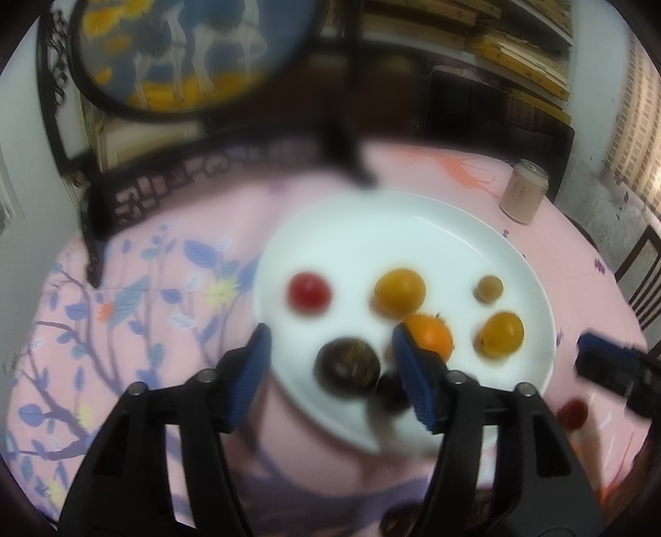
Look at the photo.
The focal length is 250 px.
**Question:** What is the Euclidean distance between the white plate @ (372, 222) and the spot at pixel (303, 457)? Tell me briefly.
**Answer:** Just about 22.2 cm.

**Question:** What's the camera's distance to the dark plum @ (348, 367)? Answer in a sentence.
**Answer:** It's 13.4 cm away.

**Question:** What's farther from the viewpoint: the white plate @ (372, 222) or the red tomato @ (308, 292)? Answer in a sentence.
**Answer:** It's the white plate.

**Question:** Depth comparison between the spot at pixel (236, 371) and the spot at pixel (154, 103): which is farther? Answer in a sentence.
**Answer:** The spot at pixel (154, 103) is farther.

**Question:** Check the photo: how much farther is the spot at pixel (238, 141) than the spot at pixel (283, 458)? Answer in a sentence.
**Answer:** The spot at pixel (238, 141) is 15.2 cm farther back.

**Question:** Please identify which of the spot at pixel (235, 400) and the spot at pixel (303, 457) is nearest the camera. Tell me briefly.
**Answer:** Closer: the spot at pixel (235, 400)

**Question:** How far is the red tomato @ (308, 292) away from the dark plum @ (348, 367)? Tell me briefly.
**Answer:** About 5.9 cm apart.

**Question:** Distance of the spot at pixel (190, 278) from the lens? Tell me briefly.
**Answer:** Roughly 20.9 cm.

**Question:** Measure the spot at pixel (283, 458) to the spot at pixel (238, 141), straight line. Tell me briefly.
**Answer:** 31.7 cm

